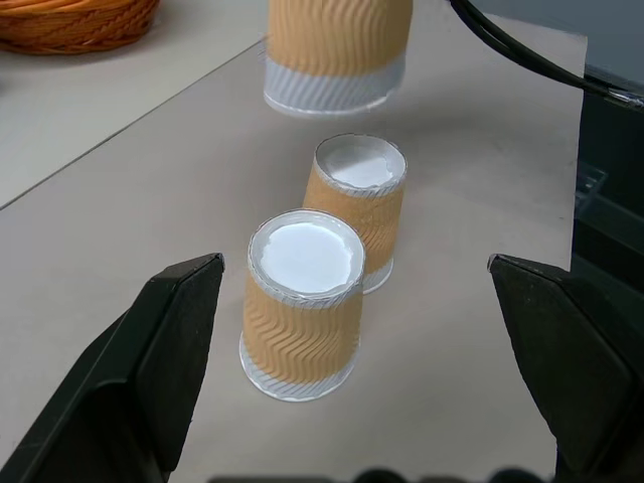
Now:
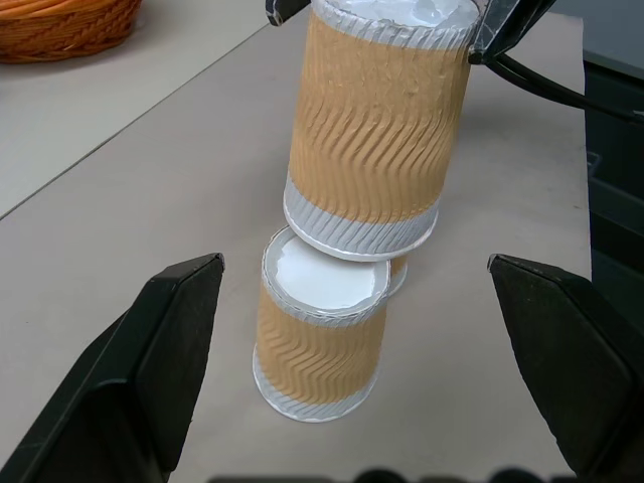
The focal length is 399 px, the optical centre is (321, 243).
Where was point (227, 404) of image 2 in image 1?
[213, 379]
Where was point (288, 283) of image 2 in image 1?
[271, 267]
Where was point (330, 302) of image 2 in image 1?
[306, 287]
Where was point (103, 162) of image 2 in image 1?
[113, 152]
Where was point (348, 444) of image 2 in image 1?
[321, 422]
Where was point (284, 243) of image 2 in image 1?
[271, 231]
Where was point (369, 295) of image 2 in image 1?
[344, 282]
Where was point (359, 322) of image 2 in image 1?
[332, 306]
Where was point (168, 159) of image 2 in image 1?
[174, 152]
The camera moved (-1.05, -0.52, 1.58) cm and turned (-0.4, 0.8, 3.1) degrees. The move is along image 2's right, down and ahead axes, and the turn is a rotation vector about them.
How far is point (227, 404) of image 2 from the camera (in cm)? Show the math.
Same point in image 1: (213, 379)
Lens distortion: small
With the camera's turn undone = (213, 379) rotated by (0.4, -0.8, -3.1) degrees = (215, 382)
Shift in y = 382 - 404 = -22 px
Pixels from centre = 382 - 243 = 139 px
Depth = (focal length * move down - pixels from centre * move ahead) / shift = (399 * (-0.52) - 139 * 1.58) / (-22) = (-207.48 - 219.62) / (-22) = -427.1 / (-22) = 19.4 cm
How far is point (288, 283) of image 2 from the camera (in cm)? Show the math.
Same point in image 1: (271, 267)
Lens distortion: small
With the camera's turn undone = (271, 267) rotated by (0.4, -0.8, -3.1) degrees = (267, 267)
Shift in x = 267 - 288 = -21 px
Pixels from centre = 267 - 321 = -54 px
Depth = (focal length * move right - pixels from centre * move ahead) / shift = (399 * (-1.05) - (-54) * 1.58) / (-21) = (-418.95 - (-85.32)) / (-21) = -333.63 / (-21) = 15.9 cm
